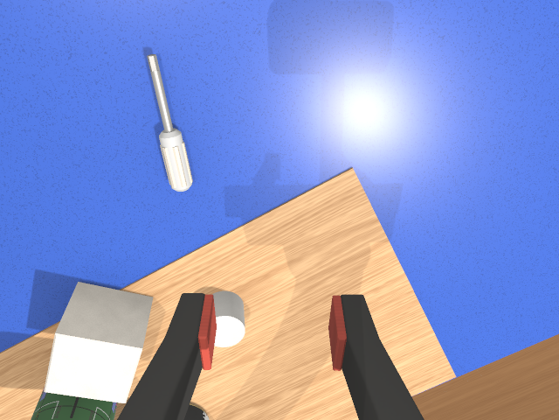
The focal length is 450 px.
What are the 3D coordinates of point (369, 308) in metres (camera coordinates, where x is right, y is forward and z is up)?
(0.087, 0.437, -0.095)

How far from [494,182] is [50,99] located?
35.4 cm

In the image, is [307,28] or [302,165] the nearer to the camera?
[307,28]

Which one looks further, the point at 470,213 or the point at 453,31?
the point at 470,213

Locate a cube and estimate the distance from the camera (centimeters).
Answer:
(98, 344), 33.9 centimeters

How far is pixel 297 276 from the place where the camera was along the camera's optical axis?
40.8cm

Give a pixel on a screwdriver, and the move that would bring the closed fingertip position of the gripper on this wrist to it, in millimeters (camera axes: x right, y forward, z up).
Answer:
(170, 136), offset (-75, 182, 82)

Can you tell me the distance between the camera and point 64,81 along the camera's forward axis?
30.9 centimetres

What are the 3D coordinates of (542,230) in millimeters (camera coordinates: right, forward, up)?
(242, 417, -19)

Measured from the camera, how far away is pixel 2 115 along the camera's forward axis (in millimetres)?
315

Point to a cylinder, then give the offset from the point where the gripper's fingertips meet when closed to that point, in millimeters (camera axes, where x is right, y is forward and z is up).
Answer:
(229, 318), offset (-40, 243, -61)

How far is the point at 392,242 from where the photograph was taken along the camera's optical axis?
1.328 ft

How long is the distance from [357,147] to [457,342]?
0.26 metres

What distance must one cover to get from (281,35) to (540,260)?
32.4 cm

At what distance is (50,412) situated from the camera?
0.36 m

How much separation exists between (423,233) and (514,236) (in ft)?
0.29

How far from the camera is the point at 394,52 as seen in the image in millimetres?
324

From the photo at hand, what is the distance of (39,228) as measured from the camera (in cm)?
36.0

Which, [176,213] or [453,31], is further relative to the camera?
[176,213]

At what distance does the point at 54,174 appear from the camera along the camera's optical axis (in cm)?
34.0
